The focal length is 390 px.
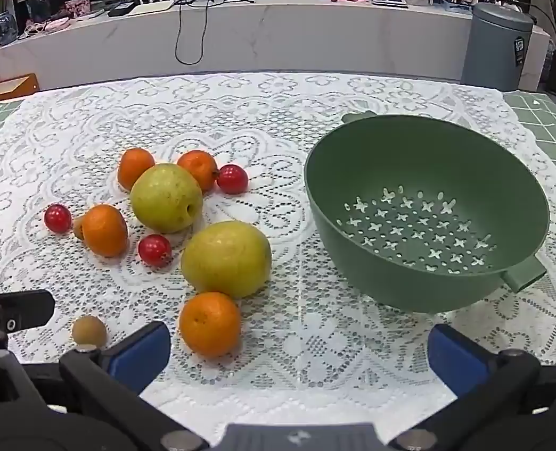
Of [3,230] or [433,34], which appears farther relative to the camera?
[433,34]

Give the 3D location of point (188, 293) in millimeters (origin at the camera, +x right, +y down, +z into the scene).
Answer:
(-74, 55, 321)

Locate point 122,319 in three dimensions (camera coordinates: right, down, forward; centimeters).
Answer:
(-12.8, 7.6, 30.3)

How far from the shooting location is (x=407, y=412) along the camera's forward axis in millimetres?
238

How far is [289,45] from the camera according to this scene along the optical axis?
61.18 inches

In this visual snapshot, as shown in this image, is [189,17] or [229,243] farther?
[189,17]

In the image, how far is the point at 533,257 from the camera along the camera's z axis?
224 mm

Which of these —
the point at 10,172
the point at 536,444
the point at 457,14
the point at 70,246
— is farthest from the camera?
the point at 457,14

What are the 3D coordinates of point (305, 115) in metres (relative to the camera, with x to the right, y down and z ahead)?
(0.036, -0.148, 0.524)

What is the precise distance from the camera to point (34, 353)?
279 millimetres

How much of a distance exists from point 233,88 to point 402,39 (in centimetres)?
119.2

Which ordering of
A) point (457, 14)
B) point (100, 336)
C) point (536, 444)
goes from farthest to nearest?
point (457, 14), point (100, 336), point (536, 444)

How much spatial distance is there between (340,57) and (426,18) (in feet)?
1.338

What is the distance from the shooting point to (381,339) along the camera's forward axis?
28.2 centimetres

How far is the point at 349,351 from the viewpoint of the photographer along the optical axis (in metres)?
0.275

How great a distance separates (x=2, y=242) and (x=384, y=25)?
1549 mm

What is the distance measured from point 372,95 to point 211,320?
1.447 ft

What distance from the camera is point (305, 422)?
23.9 centimetres

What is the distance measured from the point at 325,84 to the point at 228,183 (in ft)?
0.972

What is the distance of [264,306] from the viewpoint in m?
0.310

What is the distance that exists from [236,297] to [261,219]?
107mm

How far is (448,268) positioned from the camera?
324 millimetres
